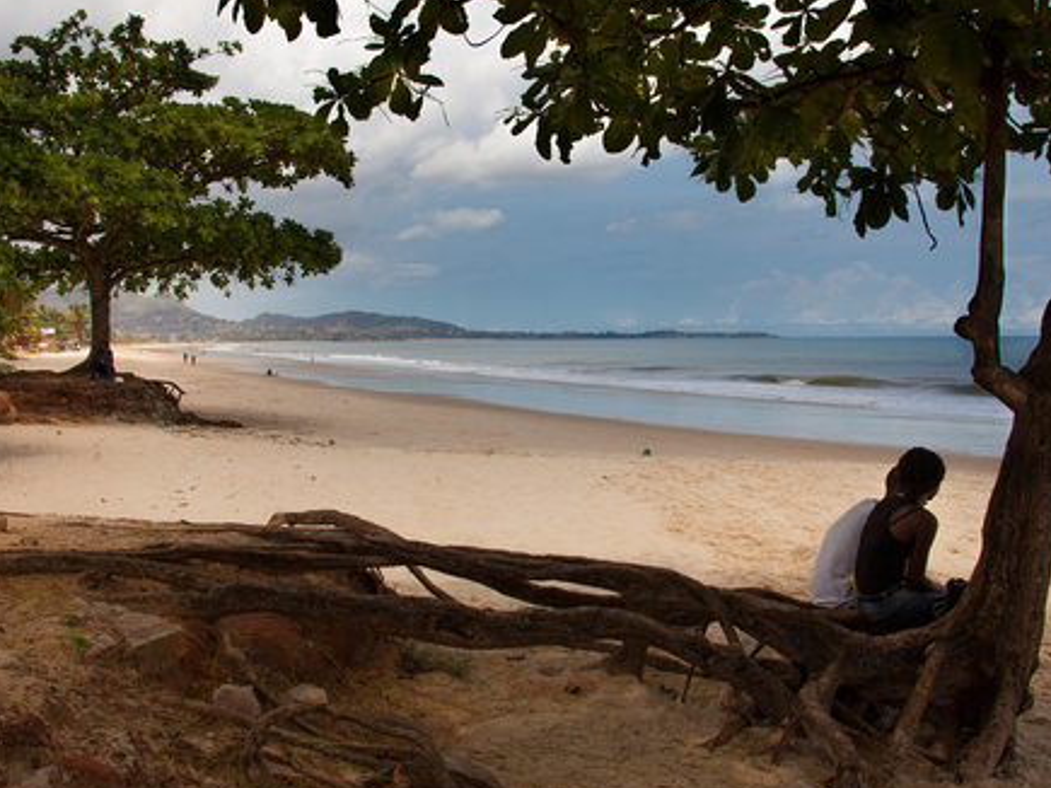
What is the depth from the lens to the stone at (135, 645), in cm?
315.4
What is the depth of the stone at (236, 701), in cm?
302.1
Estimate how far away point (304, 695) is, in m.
3.35
